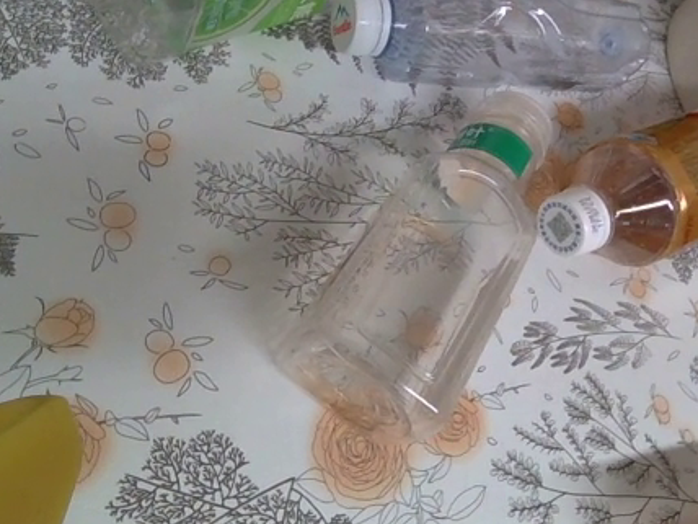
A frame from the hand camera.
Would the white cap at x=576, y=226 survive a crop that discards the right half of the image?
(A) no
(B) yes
A
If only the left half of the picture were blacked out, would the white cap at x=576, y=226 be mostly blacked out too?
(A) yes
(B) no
B
